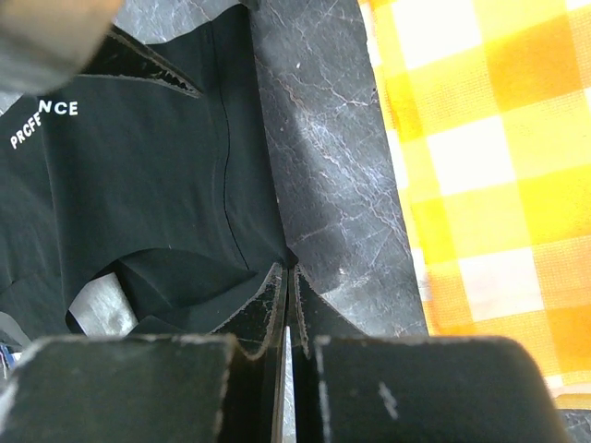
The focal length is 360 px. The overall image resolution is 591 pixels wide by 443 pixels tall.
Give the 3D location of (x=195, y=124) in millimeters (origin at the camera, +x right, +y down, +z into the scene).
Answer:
(-51, -51, 185)

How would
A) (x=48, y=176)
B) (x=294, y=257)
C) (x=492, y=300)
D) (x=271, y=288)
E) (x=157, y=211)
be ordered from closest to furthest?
(x=271, y=288) < (x=492, y=300) < (x=294, y=257) < (x=157, y=211) < (x=48, y=176)

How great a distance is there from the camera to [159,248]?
209mm

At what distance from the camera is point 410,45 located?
0.14m

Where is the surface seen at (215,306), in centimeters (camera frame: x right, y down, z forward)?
(-4.2, 4.6, 19.6)

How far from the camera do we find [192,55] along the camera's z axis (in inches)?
7.05

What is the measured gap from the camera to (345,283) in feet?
0.57

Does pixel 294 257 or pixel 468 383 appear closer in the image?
pixel 468 383

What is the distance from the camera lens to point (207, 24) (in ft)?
0.57

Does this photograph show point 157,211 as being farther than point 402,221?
Yes

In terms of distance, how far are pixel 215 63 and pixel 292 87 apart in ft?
0.14

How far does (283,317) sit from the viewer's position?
3.62 inches

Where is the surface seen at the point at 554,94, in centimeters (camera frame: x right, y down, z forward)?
(9.0, -4.4, 12.3)

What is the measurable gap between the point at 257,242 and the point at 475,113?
0.356 feet

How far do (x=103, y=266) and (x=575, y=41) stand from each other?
254mm

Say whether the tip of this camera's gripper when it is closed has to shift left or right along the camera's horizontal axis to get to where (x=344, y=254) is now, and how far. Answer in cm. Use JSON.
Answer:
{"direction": "right", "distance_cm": 2.6}

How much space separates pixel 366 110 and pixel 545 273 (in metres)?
0.10

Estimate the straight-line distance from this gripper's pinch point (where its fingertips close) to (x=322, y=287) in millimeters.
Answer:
36

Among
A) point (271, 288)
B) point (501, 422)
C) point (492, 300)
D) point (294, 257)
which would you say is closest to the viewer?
point (501, 422)

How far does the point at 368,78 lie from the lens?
15.2 cm

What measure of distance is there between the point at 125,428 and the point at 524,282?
0.15 metres

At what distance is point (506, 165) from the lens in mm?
132

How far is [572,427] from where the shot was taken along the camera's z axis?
0.483 feet

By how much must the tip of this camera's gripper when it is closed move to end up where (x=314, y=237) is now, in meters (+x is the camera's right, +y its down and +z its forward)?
(0.012, -0.013, 0.026)

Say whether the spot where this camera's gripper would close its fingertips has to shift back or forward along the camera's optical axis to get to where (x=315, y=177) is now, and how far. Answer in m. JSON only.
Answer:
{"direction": "forward", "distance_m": 0.020}

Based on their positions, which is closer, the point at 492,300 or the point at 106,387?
the point at 106,387

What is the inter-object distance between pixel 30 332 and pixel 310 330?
29.0cm
